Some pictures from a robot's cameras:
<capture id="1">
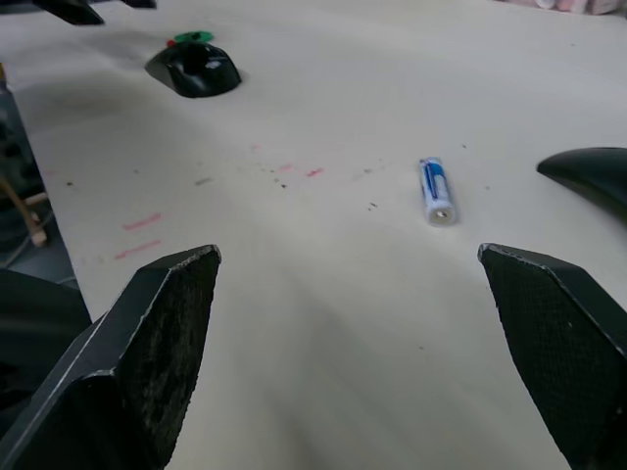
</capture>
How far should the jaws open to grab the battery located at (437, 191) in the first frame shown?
Approx. 0.5 inches
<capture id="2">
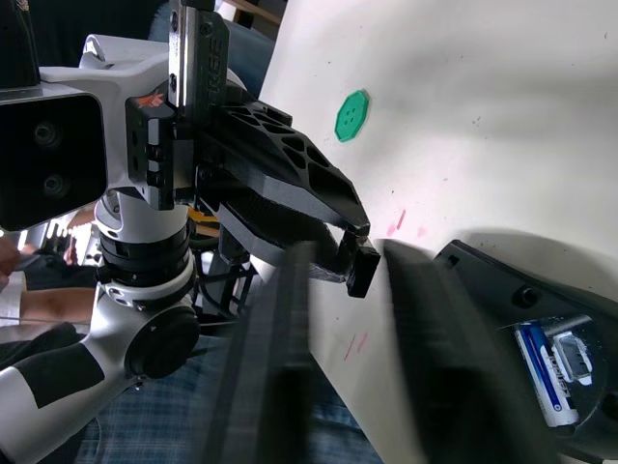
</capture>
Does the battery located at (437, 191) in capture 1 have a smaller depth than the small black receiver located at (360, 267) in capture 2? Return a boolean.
False
